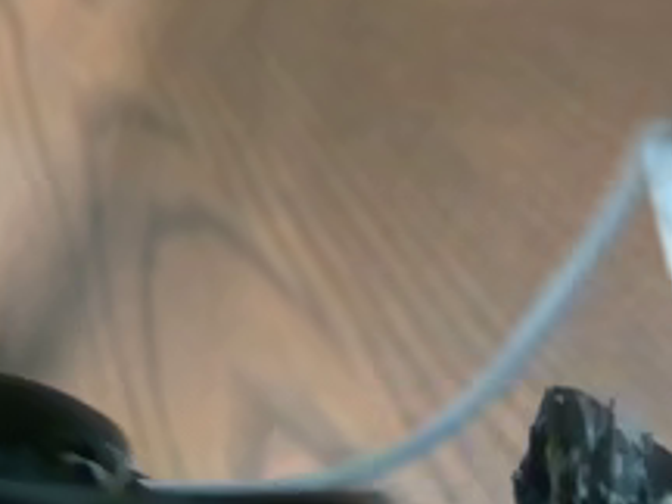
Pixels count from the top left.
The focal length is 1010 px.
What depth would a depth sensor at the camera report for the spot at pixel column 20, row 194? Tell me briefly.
Roughly 51.1 centimeters.

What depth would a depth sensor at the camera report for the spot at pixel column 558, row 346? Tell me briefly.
Roughly 26.9 centimeters.

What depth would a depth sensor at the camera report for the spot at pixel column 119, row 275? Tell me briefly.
Roughly 41.9 centimeters.

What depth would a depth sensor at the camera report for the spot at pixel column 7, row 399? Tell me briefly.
Roughly 7.4 centimeters.

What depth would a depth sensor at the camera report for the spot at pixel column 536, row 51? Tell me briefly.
Roughly 30.3 centimeters.

